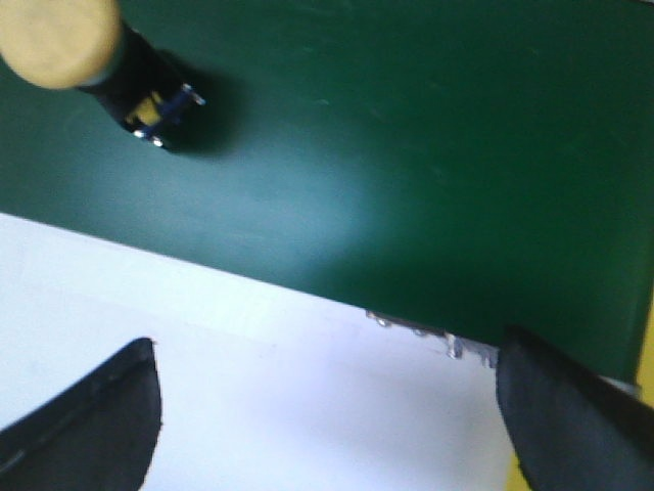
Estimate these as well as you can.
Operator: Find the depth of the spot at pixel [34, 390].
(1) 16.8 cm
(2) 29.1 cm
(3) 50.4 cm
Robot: 2
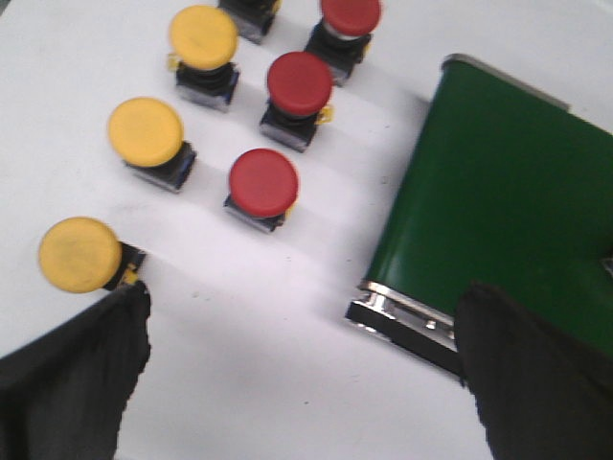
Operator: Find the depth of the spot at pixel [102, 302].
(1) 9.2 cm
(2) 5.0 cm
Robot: 1
